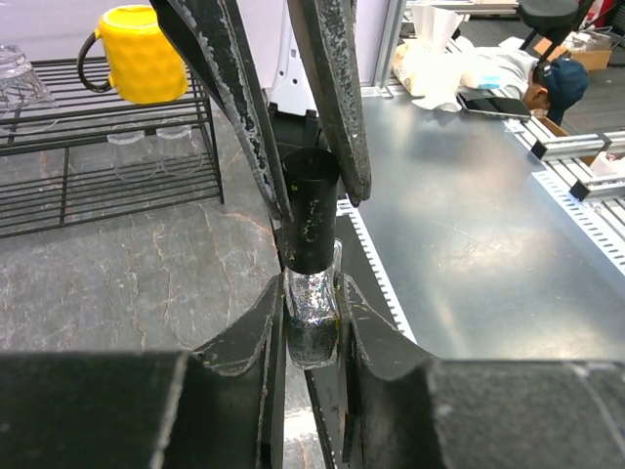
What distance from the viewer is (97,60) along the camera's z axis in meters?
0.62

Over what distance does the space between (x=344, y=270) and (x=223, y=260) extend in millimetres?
157

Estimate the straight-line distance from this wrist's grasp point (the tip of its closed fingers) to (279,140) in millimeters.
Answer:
337

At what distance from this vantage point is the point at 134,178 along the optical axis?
578mm

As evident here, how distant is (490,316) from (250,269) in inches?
12.06

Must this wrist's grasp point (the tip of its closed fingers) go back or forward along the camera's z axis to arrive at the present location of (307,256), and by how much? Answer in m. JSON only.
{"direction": "back", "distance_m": 0.039}

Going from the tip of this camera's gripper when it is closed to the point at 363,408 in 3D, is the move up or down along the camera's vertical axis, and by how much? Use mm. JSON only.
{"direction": "down", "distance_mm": 18}

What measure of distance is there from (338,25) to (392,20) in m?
0.76

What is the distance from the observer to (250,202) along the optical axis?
567 millimetres

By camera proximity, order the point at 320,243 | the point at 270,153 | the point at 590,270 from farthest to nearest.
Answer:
the point at 590,270, the point at 320,243, the point at 270,153

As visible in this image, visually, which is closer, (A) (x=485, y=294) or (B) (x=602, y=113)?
(A) (x=485, y=294)

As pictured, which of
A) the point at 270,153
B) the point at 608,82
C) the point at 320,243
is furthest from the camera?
the point at 608,82

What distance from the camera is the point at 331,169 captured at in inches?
3.82

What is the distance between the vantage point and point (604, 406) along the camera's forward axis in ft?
0.11

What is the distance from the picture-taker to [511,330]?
1.513ft

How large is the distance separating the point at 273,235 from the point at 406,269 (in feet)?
0.61

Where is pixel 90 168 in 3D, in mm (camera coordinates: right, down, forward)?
(-350, -103, 583)

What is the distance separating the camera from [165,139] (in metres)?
0.55

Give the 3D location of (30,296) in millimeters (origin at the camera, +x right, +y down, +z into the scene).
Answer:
(-333, 70, 439)

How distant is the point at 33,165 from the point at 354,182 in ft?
2.16

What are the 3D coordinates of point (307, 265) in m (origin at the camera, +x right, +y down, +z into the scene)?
(-0.003, 0.009, 0.113)

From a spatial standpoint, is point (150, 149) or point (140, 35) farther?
point (150, 149)

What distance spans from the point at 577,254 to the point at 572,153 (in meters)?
0.25

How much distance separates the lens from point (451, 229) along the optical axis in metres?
0.56

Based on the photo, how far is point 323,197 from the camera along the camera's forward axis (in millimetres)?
99

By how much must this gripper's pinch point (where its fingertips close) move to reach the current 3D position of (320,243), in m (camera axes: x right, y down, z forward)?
(0.002, -0.016, -0.040)

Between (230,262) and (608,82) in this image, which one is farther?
(608,82)
